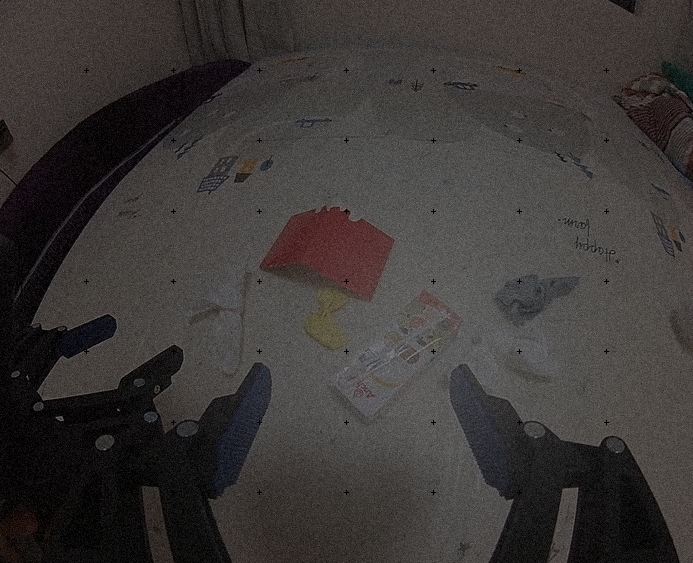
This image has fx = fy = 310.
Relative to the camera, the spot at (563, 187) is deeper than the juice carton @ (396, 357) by 137mm.
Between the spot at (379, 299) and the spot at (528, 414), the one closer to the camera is the spot at (528, 414).
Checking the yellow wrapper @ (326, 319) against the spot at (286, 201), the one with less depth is the yellow wrapper @ (326, 319).
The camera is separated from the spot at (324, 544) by 190mm.
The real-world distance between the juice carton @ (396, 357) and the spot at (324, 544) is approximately 184mm.
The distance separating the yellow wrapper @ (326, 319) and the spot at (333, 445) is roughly 123mm.
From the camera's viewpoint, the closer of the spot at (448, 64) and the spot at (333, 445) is the spot at (333, 445).
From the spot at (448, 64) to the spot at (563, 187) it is 695mm.
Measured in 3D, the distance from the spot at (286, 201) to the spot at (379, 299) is 206mm.
